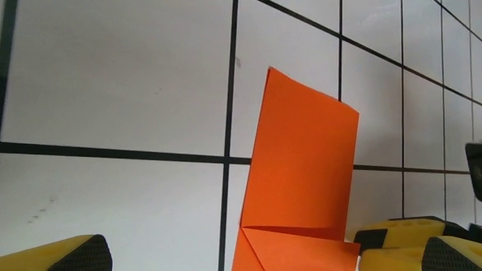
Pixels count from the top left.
Cam view up-or-down from the tool axis for the orange paper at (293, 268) ... Down
the orange paper offset from fingertips along pointing direction ... 7.7 centimetres
lateral gap from the jaws to the orange paper ... Right: 1.8 centimetres
